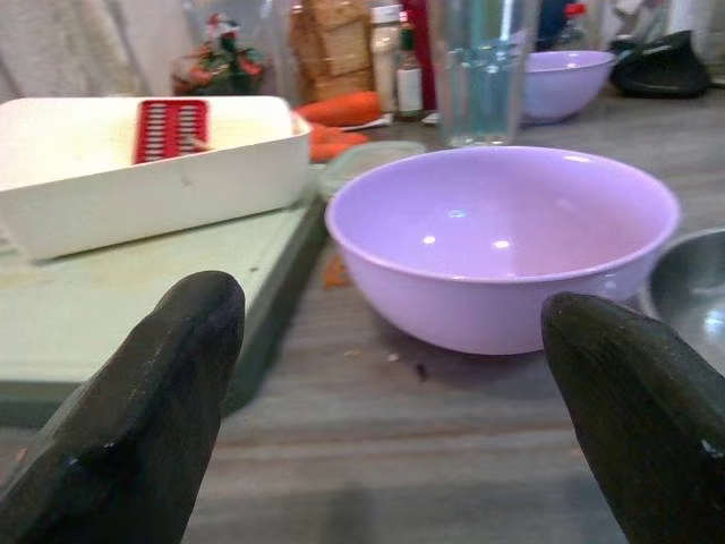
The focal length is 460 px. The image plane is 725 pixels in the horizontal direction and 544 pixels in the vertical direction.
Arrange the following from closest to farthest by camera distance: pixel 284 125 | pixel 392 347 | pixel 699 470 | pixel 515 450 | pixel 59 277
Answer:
pixel 699 470 < pixel 515 450 < pixel 392 347 < pixel 59 277 < pixel 284 125

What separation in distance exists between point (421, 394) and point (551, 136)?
0.40m

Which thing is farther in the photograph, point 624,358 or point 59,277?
point 59,277

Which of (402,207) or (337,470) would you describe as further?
(402,207)

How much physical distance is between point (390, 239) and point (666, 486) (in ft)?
0.61

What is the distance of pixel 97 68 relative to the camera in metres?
0.73

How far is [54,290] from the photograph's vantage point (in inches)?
10.84

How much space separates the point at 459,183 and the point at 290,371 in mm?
139

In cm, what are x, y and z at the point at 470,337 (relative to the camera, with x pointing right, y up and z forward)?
(3.9, -2.5, 17.4)

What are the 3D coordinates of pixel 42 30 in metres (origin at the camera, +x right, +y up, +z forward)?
(-0.492, 0.367, 0.699)

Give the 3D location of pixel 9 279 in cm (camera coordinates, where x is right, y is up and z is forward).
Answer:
(-23.2, -0.5, 29.8)

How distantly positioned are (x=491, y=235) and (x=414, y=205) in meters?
0.05

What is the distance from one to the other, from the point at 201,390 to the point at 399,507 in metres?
0.11

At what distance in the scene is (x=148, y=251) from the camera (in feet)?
1.00

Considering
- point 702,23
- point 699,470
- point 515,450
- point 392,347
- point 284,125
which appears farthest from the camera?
point 702,23

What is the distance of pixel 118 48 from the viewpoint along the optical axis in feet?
2.37

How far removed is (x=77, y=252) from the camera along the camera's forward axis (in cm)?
30.8

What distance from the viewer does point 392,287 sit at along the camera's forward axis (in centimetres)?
16.7

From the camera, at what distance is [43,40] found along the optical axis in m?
0.70

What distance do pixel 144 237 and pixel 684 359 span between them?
32.1 cm

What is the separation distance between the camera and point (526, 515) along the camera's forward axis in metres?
0.15

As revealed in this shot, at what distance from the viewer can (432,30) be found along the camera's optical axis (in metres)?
0.36
